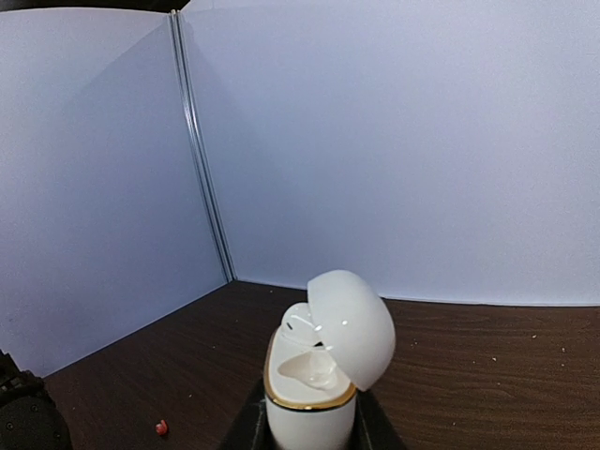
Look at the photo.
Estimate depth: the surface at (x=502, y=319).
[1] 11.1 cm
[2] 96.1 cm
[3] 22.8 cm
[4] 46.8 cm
4

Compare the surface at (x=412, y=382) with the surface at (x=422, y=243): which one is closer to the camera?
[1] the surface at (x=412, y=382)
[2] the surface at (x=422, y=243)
1

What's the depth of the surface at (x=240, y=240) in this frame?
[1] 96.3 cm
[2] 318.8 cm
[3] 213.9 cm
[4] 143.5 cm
1

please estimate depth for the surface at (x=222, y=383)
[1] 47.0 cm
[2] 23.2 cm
1

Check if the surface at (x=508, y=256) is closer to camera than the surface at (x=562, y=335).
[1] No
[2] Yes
1

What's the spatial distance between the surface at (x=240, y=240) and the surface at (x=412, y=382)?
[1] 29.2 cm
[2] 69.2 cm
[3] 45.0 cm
2

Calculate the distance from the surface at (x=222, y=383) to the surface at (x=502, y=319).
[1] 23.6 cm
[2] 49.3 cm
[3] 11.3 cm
2

